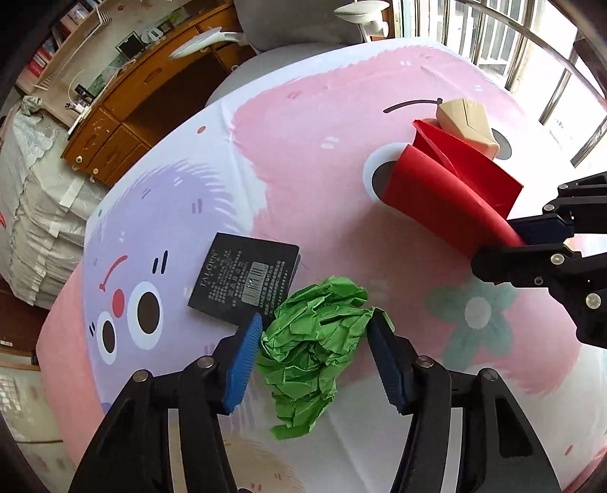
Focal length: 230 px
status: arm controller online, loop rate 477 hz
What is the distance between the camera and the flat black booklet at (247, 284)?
I'd say 15.1 cm.
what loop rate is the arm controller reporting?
it's reporting a loop rate of 477 hz.
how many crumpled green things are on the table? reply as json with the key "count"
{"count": 1}
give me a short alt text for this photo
two black robot grippers working over a colourful cartoon tablecloth.
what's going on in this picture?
a black gripper with blue pads is around a crumpled green object on a table with a cartoon-print cloth, while another black gripper holds something red near a small tan box and a flat black item lies nearby.
